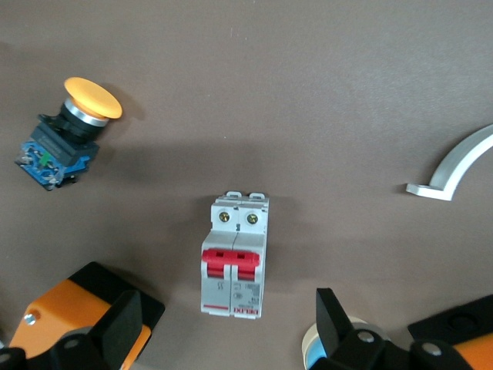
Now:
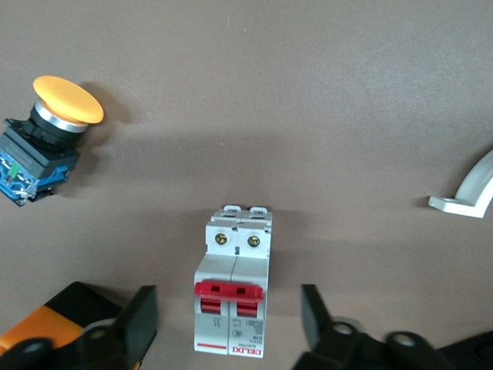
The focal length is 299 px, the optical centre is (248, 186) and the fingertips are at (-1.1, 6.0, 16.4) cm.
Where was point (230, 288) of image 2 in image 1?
[232, 255]
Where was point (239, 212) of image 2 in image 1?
[240, 197]
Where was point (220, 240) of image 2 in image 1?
[223, 218]
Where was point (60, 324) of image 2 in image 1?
[81, 295]
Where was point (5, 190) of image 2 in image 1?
[36, 177]
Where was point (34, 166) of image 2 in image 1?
[62, 155]
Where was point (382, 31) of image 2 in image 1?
[363, 40]
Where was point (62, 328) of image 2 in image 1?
[83, 298]
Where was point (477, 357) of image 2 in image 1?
[450, 326]
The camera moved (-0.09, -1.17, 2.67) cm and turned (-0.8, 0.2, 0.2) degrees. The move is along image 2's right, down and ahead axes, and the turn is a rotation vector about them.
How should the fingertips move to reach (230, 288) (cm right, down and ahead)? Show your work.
In image 1: (232, 255)
Lens distortion: small
Corrected for the turn = (232, 255) rotated by (0.8, -0.2, -0.2) degrees = (231, 251)
Parallax in y = 251 - 288 = -37 px
Pixels from centre = 251 - 186 = 65 px
Depth = (focal length × move down - pixels from centre × move ahead) / parallax = (299 × (-1.17) - 65 × 2.67) / (-37) = (-349.83 - 173.55) / (-37) = -523.38 / (-37) = 14.1 cm
Right of the camera = (x - centre x) × depth / focal length = (230 - 248) × 14.1 / 299 = -0.8 cm
Down from the camera = (y - centre y) × depth / focal length = (288 - 186) × 14.1 / 299 = 4.8 cm
From the fingertips = (right, down, depth) - fingertips = (-0.8, 4.8, 14.1) - (-1.1, 6.0, 16.4) = (0.3, -1.2, -2.3) cm
Would the fingertips close on that exact spot? maybe
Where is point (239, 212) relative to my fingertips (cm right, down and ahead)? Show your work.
In image 1: (240, 197)
Lens distortion: small
Corrected for the turn = (240, 197) rotated by (0.8, -0.2, -0.2) degrees = (239, 193)
Parallax in y = 193 - 212 = -19 px
Pixels from centre = 193 - 186 = 7 px
Depth = (focal length × move down - pixels from centre × move ahead) / parallax = (299 × (-1.17) - 7 × 2.67) / (-19) = (-349.83 - 18.69) / (-19) = -368.52 / (-19) = 19.4 cm
Right of the camera = (x - centre x) × depth / focal length = (239 - 248) × 19.4 / 299 = -0.6 cm
Down from the camera = (y - centre y) × depth / focal length = (212 - 186) × 19.4 / 299 = 1.7 cm
From the fingertips = (right, down, depth) - fingertips = (-0.6, 1.7, 19.4) - (-1.1, 6.0, 16.4) = (0.5, -4.3, 3.0) cm
Would the fingertips close on that exact spot? no
